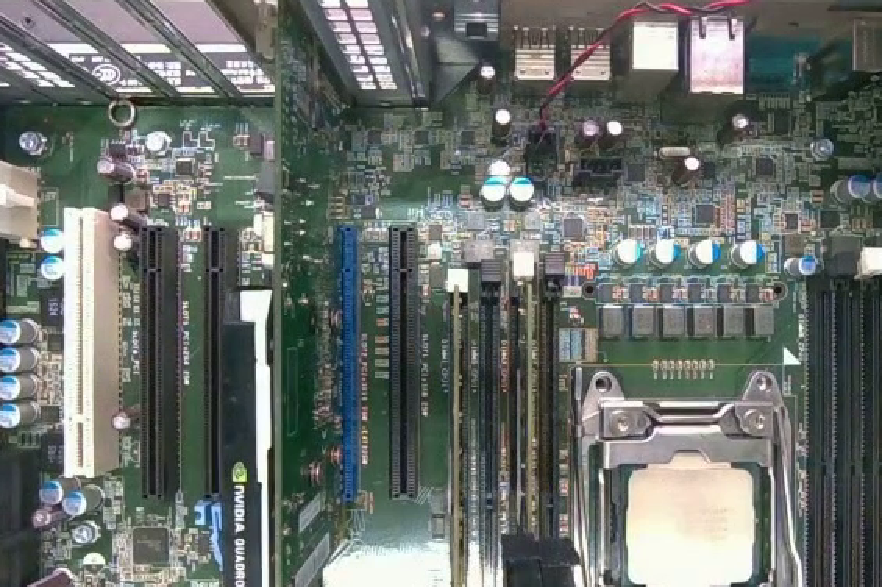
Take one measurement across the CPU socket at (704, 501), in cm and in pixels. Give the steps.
Actual span ~ 7.4 cm
Edge pixels: (575, 501), (793, 501)
Span in pixels = 793 - 575 = 218 px
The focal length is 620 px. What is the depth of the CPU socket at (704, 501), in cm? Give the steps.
Distance from the camera = focal length * actual span / span in pixels = 620 * 7.4 / 218 = 21.0 cm
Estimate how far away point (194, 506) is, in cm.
20.9
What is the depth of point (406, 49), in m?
0.17
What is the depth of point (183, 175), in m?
0.21
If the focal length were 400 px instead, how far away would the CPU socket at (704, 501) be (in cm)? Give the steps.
Distance from the camera = focal length * actual span / span in pixels = 400 * 7.4 / 218 = 13.6 cm
